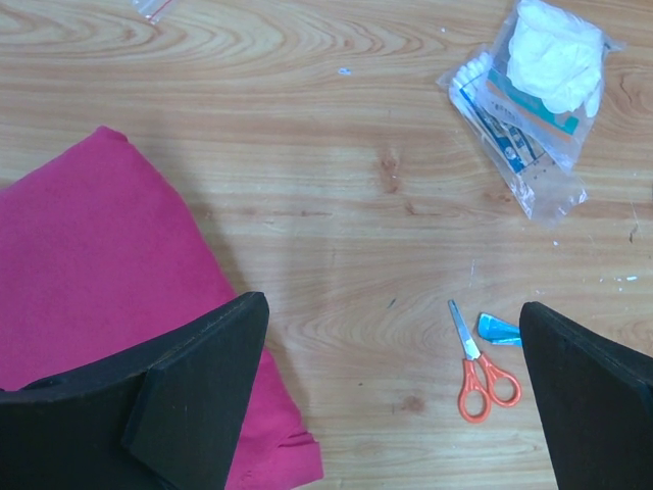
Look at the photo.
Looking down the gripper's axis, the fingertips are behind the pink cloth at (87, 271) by 60 millimeters.
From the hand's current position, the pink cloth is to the left.
